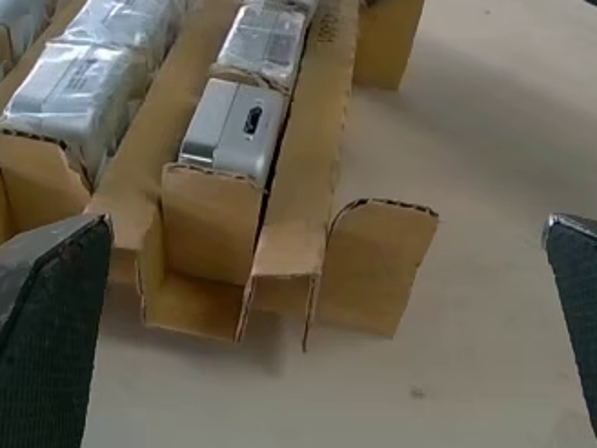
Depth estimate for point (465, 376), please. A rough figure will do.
7 in
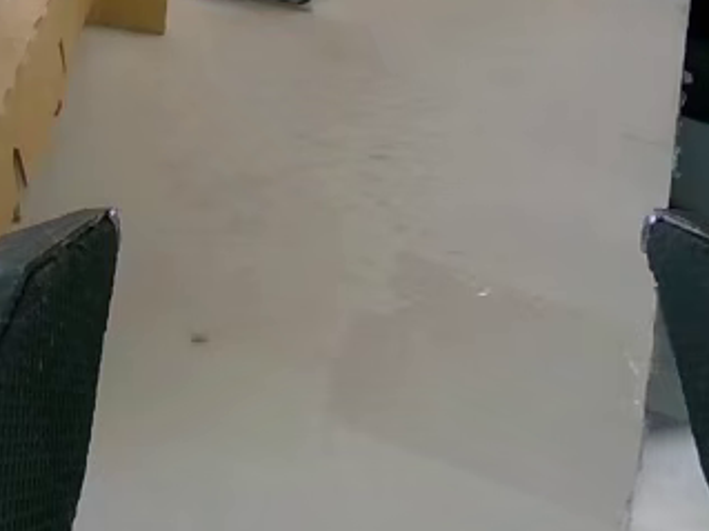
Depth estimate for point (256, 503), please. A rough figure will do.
7 in
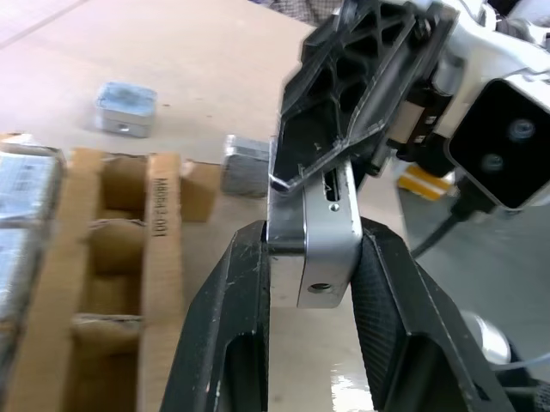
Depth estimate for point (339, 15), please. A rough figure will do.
5 in
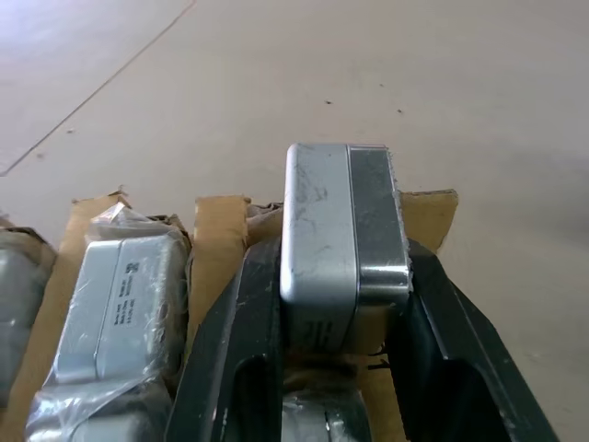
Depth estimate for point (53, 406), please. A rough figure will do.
3 in
